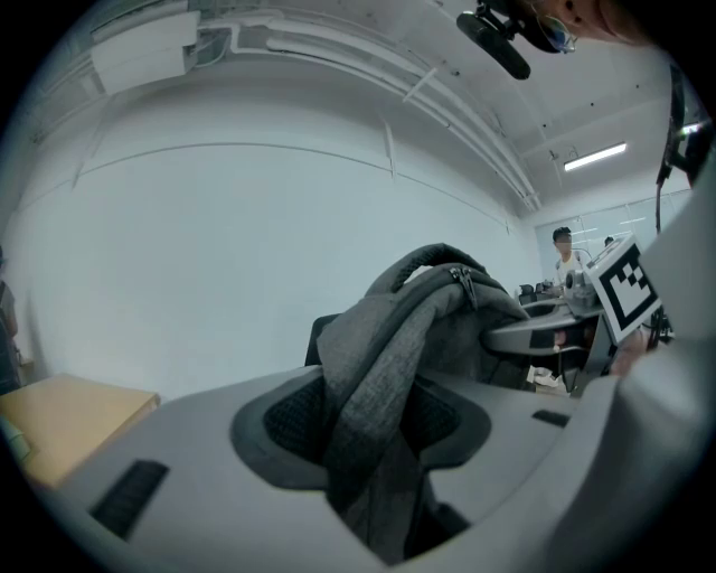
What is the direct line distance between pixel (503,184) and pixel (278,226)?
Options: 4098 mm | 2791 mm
4098 mm
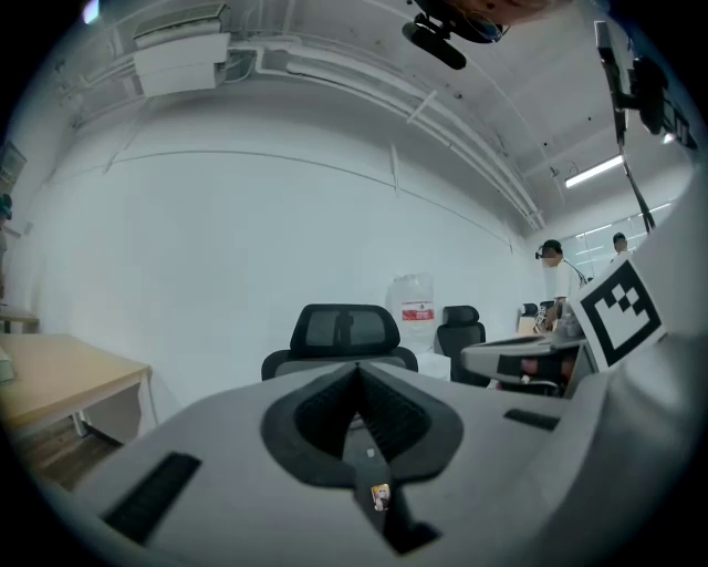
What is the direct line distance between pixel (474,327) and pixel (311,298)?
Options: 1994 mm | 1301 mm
1301 mm
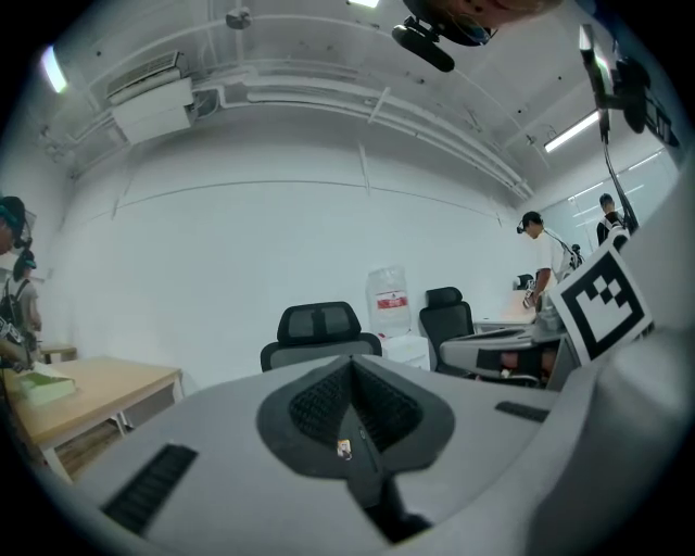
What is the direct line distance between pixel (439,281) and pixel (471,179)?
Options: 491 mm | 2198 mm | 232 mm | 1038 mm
2198 mm
